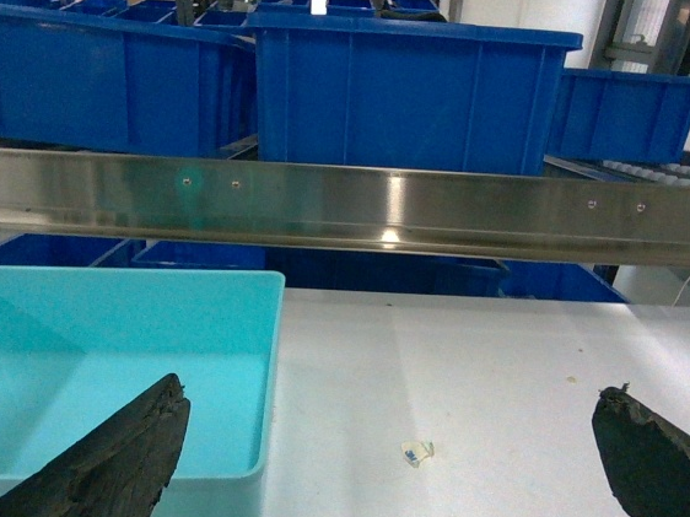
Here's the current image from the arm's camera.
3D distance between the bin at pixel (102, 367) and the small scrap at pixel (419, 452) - 32.5cm
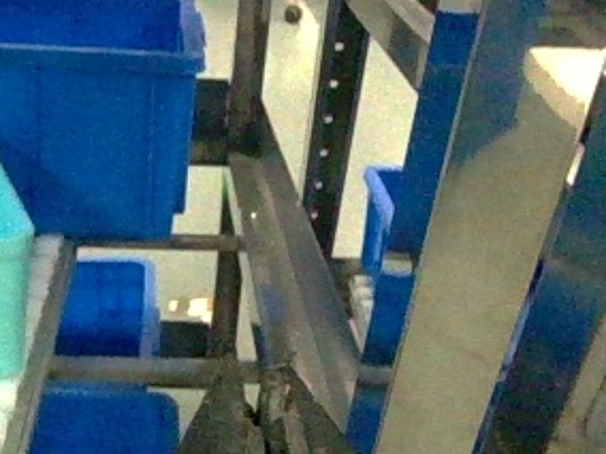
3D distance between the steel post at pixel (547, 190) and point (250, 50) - 77.1cm
